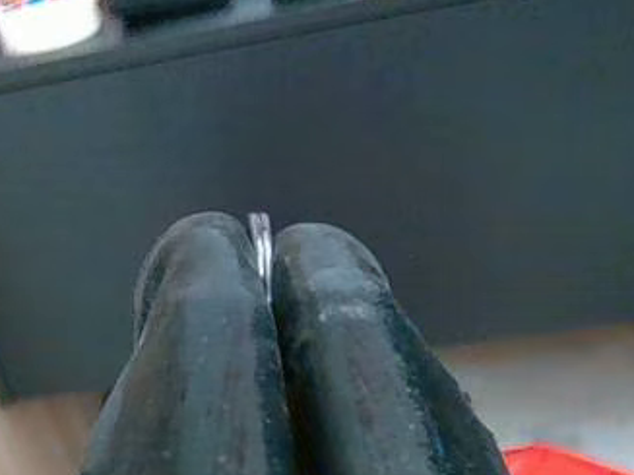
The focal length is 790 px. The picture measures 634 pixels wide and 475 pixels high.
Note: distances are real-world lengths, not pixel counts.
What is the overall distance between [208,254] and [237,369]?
0.065 ft

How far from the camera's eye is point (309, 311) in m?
0.071

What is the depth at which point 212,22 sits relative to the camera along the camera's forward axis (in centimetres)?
61.3

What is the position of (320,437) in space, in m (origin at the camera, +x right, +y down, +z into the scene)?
(0.000, 0.016, 0.060)

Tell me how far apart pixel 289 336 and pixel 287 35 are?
1.835 feet

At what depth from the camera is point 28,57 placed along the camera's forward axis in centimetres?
61.9

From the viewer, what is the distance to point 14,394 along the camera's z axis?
2.489ft

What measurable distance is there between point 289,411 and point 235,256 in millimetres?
19

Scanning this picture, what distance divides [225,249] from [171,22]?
589 mm

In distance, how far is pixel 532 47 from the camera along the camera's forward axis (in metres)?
0.613

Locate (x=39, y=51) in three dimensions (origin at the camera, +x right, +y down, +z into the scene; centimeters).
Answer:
(-22.9, -15.3, 62.9)

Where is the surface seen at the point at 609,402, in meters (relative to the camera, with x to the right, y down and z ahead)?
(0.344, 0.196, 0.948)

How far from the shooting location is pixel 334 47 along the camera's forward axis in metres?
0.610

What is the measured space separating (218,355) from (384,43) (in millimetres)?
573

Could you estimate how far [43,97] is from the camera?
616mm

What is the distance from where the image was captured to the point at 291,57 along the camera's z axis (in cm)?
61.3

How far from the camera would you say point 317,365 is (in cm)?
6.5
